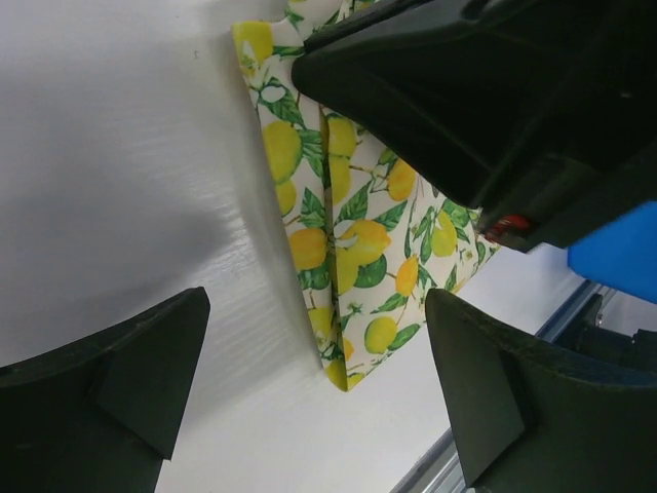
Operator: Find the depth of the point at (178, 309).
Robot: approx. 12.5 centimetres
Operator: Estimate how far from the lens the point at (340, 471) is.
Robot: approx. 25.6 centimetres
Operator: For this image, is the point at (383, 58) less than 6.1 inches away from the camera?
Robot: yep
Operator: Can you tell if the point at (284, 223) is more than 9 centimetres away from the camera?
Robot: yep
